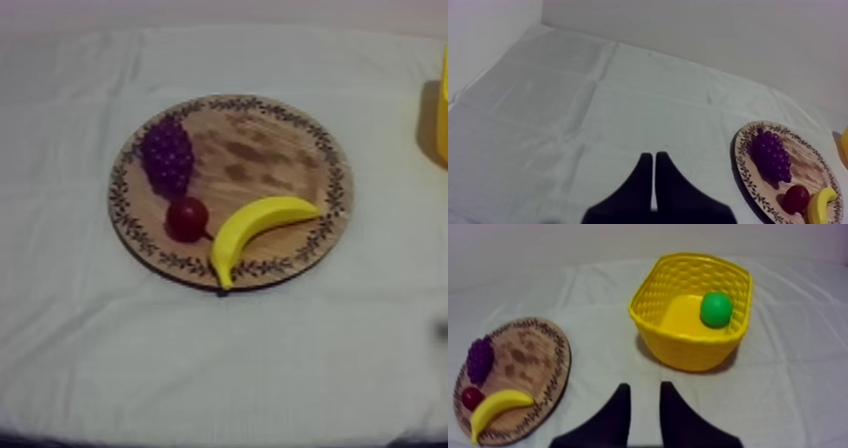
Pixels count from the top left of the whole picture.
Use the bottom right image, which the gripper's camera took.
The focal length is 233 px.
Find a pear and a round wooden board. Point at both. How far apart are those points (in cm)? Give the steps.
Pear: pixel (716, 309), depth: about 40.8 cm
Round wooden board: pixel (525, 352), depth: about 43.1 cm
Offset in the image plane: about 39.1 cm
Depth offset = 43.1 - 40.8 = 2.3 cm
Straight-line distance = sqrt(offset in the image plane^2 + depth offset^2) = sqrt(39.1^2 + 2.3^2) = 39.2 cm
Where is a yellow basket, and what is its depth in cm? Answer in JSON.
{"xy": [686, 352], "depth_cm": 32.6}
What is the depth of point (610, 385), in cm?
37.6
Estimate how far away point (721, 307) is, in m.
0.41
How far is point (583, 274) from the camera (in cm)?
58.8
